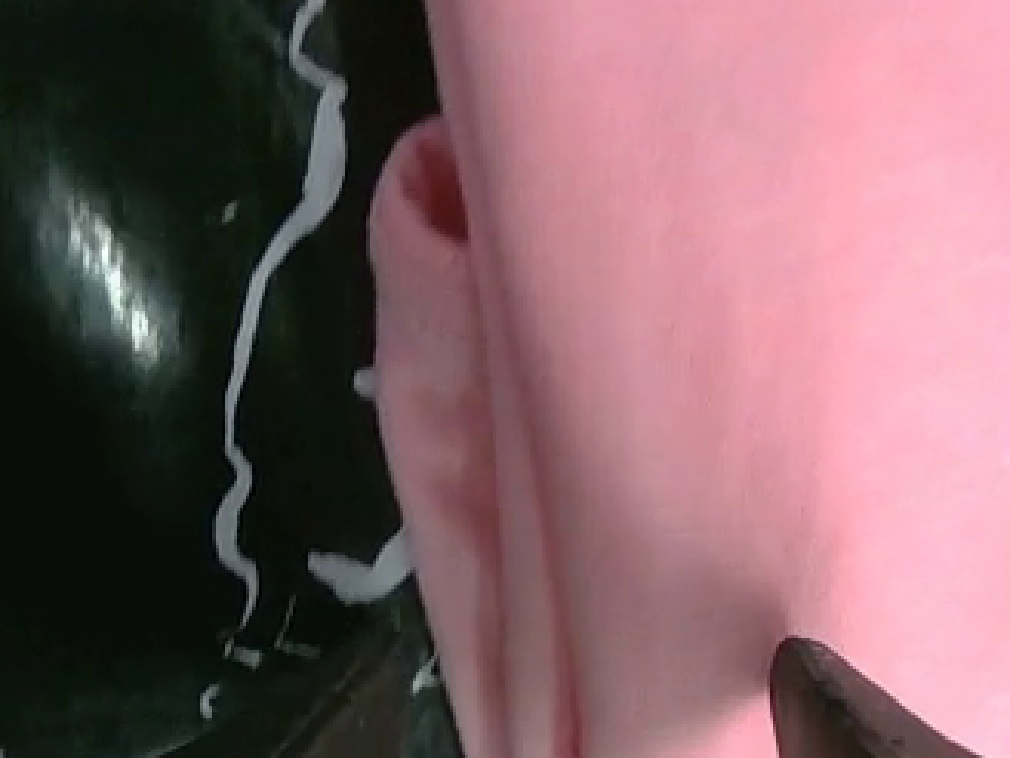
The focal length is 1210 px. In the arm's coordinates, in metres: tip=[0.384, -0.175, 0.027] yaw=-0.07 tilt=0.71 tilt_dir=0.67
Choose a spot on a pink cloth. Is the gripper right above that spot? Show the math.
Pink cloth: pixel (965, 260)
Where the gripper would land: (580, 675)
Gap right in the picture ≈ 0.062 m
Gap up in the picture ≈ 0.045 m
Picture right, in the arm's axes = (cos(yaw), sin(yaw)) = (cos(-0.07), sin(-0.07)) = (0.998, -0.070)
Picture up, in the arm's axes = (-sin(yaw), cos(yaw)) = (0.070, 0.998)
Move = gap right * picture right + gap up * picture up = 0.062 * (0.998, -0.070) + 0.045 * (0.070, 0.998) = (0.065, 0.041) m
Goal = tip + move = (0.384, -0.175) + (0.065, 0.041) = (0.449, -0.134) m
Distance to move = sqrt(0.065^2 + 0.041^2) = 0.077 m
Lined up (within 0.02 m)? 0.077 >= 0.02, so no
